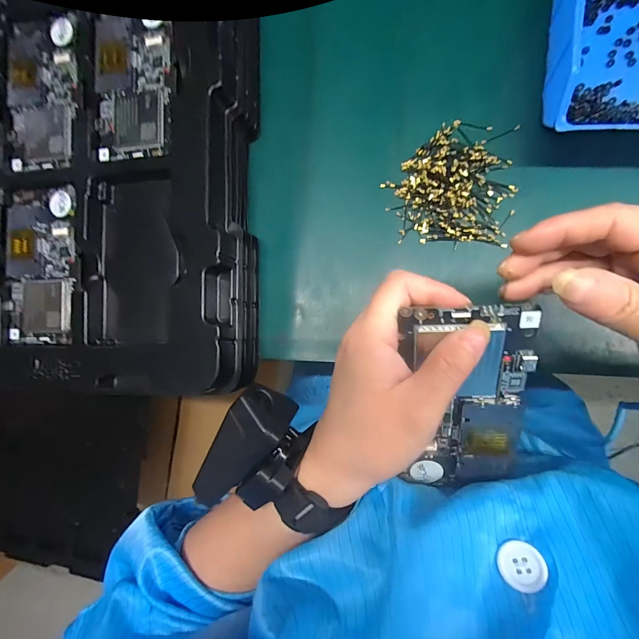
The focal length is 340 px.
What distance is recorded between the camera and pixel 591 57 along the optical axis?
0.244 meters

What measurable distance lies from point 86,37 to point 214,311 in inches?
9.69

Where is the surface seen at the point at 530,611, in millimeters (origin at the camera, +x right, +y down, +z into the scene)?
(89, 124, 137)

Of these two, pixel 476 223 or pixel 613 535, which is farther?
pixel 476 223

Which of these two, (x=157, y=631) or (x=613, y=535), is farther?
(x=157, y=631)

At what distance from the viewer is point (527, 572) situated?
0.146 metres

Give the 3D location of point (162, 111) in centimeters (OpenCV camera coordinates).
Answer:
(-11.9, -15.8, 27.3)

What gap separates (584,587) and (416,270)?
0.661 ft

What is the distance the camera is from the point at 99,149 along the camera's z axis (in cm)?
28.5

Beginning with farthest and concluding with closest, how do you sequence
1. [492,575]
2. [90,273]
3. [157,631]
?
[90,273]
[157,631]
[492,575]

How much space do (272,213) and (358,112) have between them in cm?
10.5

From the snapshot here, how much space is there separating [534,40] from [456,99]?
67mm

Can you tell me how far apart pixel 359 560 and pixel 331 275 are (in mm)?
191

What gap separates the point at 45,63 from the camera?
0.301m

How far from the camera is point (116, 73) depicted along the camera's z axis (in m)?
0.283

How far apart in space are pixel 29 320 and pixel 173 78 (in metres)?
0.225

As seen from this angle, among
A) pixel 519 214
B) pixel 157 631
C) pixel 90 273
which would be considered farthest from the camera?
pixel 90 273

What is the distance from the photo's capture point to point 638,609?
132mm

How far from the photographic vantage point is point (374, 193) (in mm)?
276

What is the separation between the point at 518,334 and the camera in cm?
16.2

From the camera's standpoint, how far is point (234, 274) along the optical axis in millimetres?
261

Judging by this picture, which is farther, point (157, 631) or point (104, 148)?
point (104, 148)

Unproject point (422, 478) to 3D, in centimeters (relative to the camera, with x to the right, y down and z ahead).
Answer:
(6.6, 10.1, 21.2)
